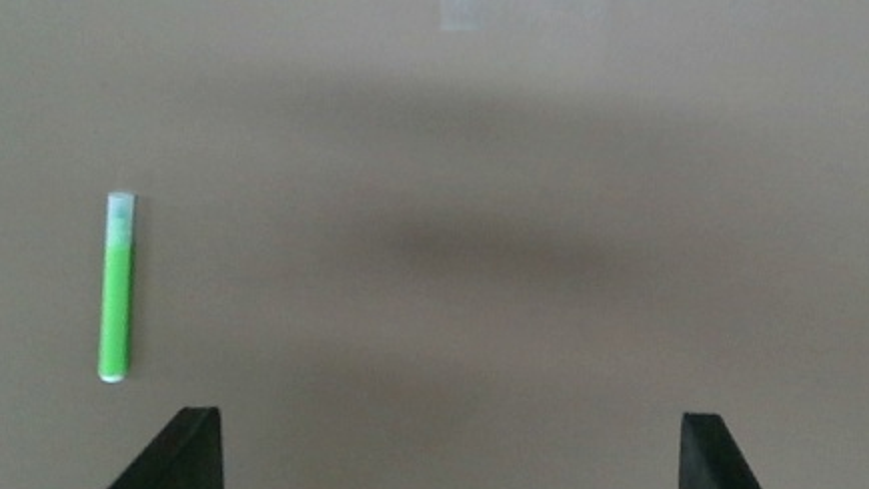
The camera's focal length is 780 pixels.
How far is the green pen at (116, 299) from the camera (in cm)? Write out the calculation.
Physical span ≈ 13.2 cm
Edge pixels: (113, 382), (122, 194)
Span in pixels = √((122 - 113)² + (382 - 194)²) = 188 px
Depth = focal length · physical span / span in pixels = 780 · 13.2 / 188 = 54.8 cm
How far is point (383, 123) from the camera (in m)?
0.499
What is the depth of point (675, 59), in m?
0.488
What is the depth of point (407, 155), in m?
0.502
